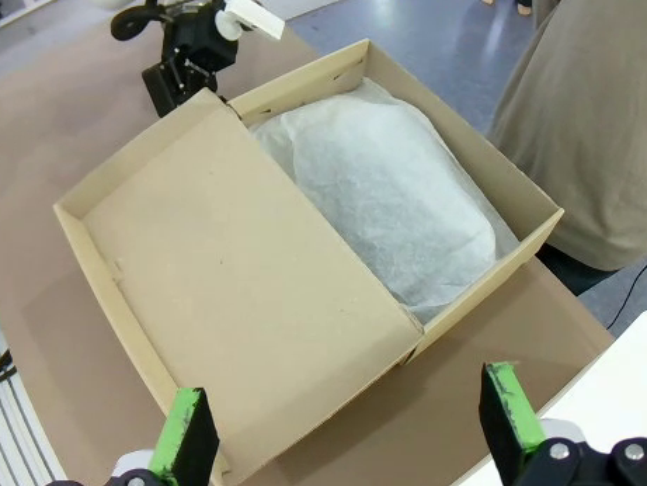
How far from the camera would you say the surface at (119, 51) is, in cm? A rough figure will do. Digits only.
79
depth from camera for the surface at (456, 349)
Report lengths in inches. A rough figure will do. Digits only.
21
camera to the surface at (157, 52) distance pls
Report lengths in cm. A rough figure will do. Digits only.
78
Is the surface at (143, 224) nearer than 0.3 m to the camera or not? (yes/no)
no
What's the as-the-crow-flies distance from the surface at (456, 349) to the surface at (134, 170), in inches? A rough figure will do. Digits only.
16
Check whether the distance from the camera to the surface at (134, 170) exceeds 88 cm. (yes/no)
no
